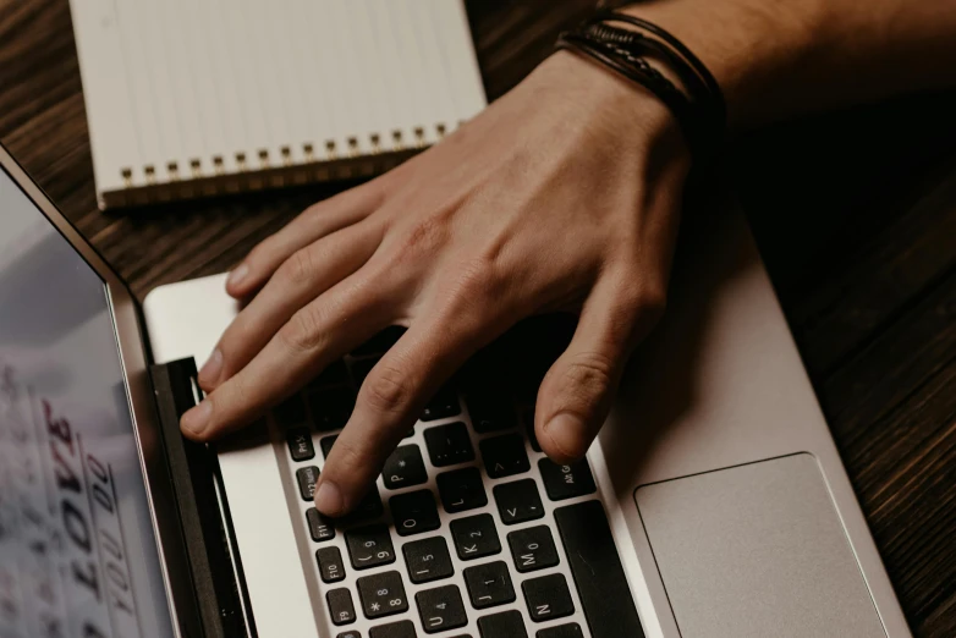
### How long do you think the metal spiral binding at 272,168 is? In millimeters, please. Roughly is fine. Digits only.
144

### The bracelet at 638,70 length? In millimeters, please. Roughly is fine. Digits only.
66

